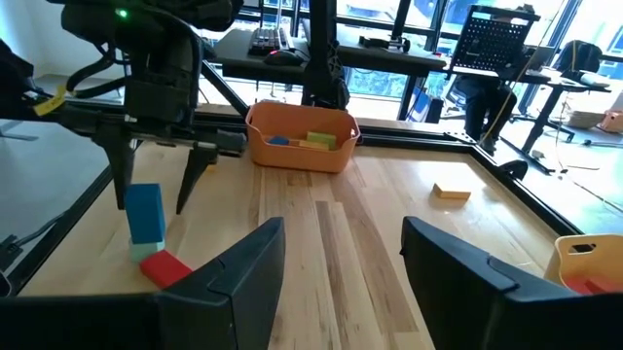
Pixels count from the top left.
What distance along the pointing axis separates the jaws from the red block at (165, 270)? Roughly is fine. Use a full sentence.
The red block at (165, 270) lies ahead of the gripper tips, along the gripper axis, by 18 cm.
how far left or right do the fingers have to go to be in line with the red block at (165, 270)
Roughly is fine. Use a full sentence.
Measured sideways from the fingers, the position of the red block at (165, 270) is 17 cm to the left.
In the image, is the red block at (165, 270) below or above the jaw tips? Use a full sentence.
The red block at (165, 270) appears below the jaw tips in the image.
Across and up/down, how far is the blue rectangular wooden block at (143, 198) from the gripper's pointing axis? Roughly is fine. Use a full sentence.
The in-plane displacement from the gripper axis to the blue rectangular wooden block at (143, 198) amounts to 19 cm to the left and 8 cm down.
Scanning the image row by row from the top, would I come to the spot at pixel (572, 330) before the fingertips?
No.
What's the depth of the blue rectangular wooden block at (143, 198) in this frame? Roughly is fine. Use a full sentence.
The distance between the lens and the blue rectangular wooden block at (143, 198) is 32 cm.
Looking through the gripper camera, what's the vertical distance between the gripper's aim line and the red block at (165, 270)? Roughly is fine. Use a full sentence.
In the gripper's frame, the red block at (165, 270) sits relative to its pointing line, up or down, at 16 cm down.
